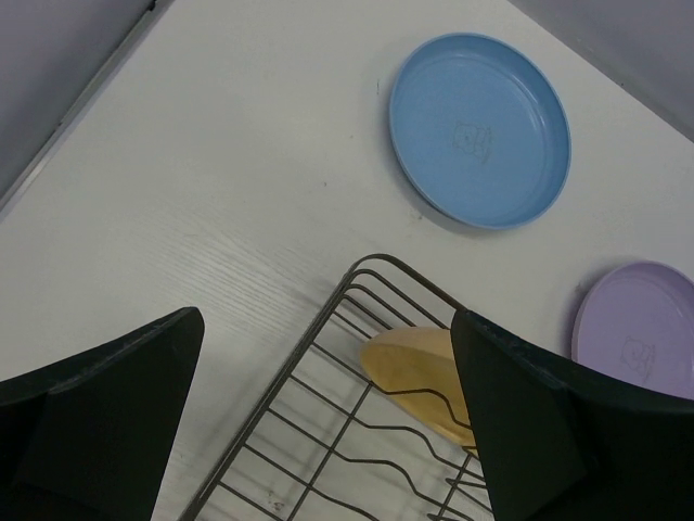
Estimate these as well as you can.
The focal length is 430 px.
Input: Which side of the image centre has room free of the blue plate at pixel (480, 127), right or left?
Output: left
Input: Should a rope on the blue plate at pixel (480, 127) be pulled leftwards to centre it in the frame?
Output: yes
